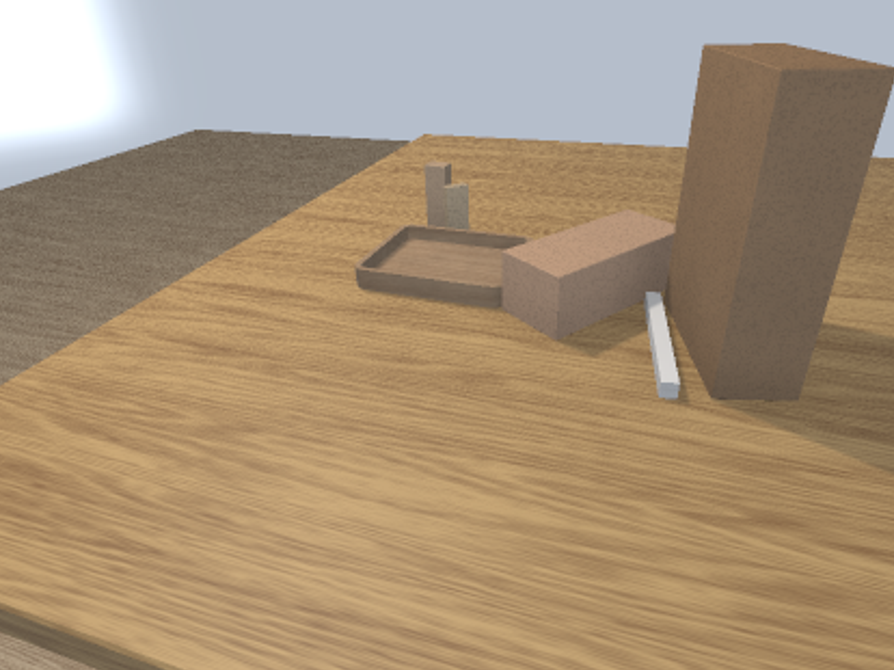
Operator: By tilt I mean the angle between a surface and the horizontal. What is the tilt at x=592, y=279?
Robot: 89 deg
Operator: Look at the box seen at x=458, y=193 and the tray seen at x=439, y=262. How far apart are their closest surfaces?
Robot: 0.009 metres
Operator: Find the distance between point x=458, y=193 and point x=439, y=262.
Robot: 0.100 metres
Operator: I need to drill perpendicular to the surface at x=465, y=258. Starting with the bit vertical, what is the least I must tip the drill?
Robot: 0 deg
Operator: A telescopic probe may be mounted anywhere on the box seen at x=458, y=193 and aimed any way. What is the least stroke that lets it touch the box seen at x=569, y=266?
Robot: 0.170 metres
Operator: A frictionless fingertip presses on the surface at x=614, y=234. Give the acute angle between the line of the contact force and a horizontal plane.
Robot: 90 deg
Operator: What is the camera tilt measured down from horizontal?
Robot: 31 deg
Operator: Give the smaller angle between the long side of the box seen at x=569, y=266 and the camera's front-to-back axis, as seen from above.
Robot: 56 deg
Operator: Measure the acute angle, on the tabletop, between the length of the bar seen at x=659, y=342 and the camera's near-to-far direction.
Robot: 14 deg
